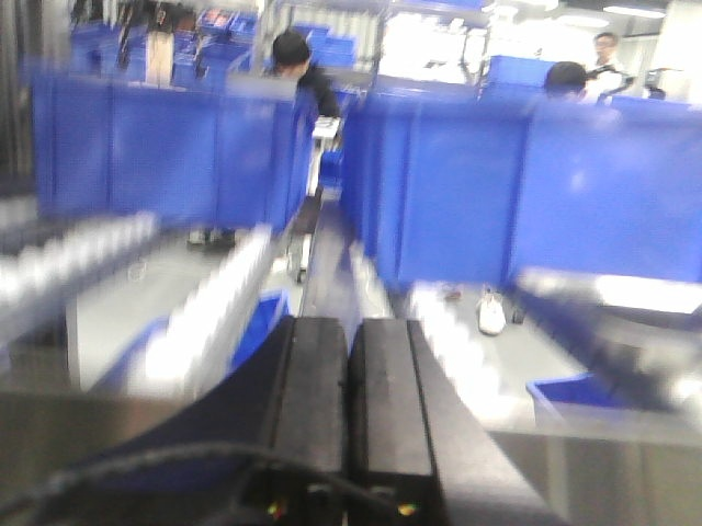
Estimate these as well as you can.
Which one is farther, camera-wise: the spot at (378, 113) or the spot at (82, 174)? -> The spot at (82, 174).
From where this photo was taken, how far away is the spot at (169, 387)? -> 10.3 in.
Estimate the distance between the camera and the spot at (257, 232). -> 25.7 in.
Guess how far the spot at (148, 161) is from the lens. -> 24.5 in.
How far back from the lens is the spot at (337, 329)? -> 4.1 in.
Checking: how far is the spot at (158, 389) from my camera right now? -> 9.9 in.
